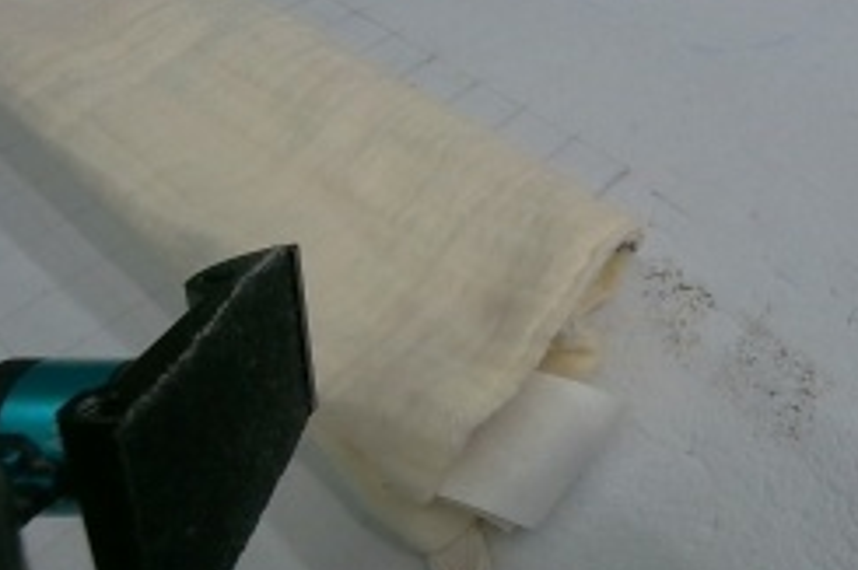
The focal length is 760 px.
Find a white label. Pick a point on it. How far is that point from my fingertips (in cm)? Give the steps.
Where the fingertips would meet: at (595, 298), depth ≈ 11.2 cm
White label: at (530, 456), depth ≈ 15.1 cm
Ahead = object depth − fingertip depth = 15.1 − 11.2 = 3.9 cm
Right of the fingertips ≈ -1.0 cm
Down from the fingertips ≈ 3.3 cm
Total distance = √(ahead² + right² + down²) = √(3.9² + (-1.0)² + 3.3²) = 5.2 cm
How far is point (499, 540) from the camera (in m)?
0.146
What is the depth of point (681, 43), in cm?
25.4
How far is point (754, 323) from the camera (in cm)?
18.0
